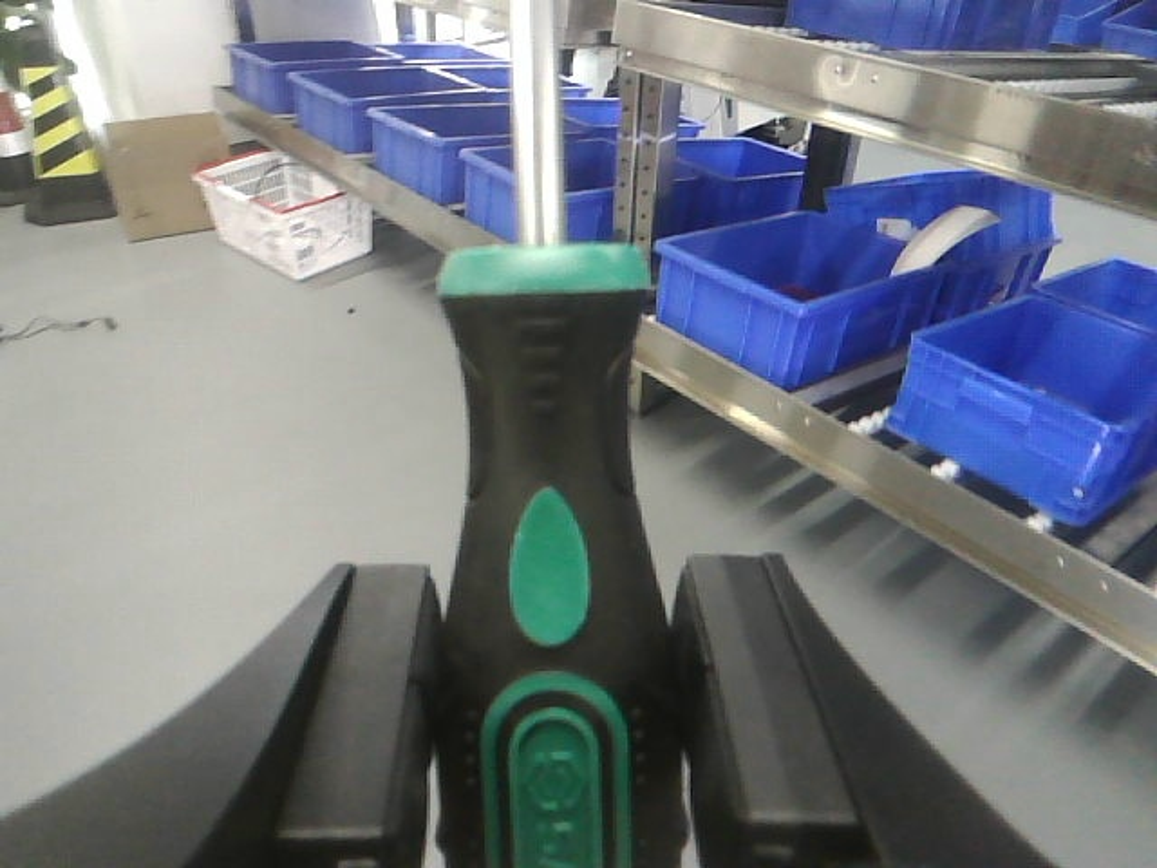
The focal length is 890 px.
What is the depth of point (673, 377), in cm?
164.2
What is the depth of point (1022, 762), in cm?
132.7
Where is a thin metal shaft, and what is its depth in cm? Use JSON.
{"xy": [536, 113], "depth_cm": 22.1}
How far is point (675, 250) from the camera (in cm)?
158.1
